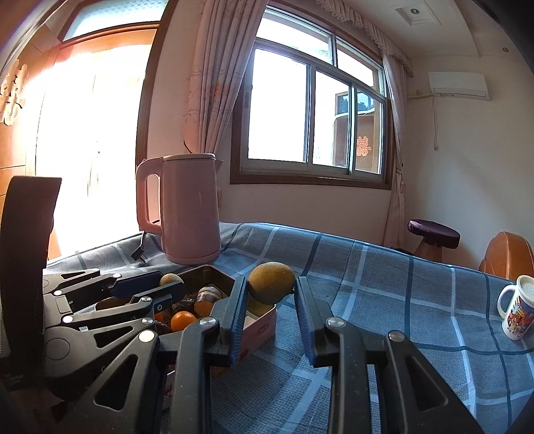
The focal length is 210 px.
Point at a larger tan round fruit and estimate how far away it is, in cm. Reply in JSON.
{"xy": [271, 280], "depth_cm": 11.1}
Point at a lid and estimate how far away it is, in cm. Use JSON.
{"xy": [182, 156], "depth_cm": 35.0}
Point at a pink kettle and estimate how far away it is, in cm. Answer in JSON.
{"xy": [188, 226], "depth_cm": 39.7}
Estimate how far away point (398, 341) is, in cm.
6.1
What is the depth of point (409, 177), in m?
2.016
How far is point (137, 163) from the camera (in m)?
0.885
